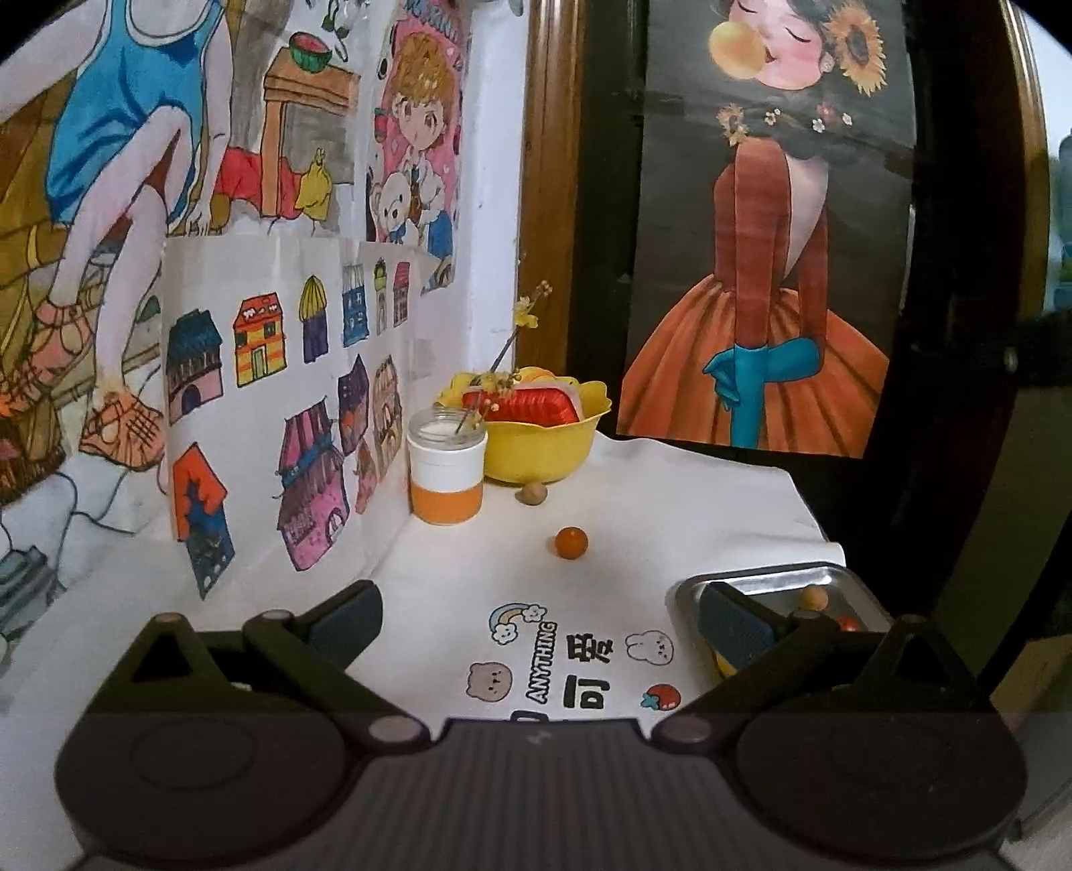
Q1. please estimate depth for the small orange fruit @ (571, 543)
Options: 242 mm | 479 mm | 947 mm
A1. 479 mm

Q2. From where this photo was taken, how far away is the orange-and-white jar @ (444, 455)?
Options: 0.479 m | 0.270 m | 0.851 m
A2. 0.479 m

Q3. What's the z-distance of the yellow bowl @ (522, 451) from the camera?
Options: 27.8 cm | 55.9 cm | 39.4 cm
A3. 55.9 cm

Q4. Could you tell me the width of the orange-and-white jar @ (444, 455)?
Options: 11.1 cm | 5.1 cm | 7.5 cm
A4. 7.5 cm

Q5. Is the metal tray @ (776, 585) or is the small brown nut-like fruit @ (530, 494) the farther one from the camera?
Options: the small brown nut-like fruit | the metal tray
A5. the small brown nut-like fruit

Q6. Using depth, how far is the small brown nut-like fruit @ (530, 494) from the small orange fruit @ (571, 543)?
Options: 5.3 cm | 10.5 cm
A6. 10.5 cm

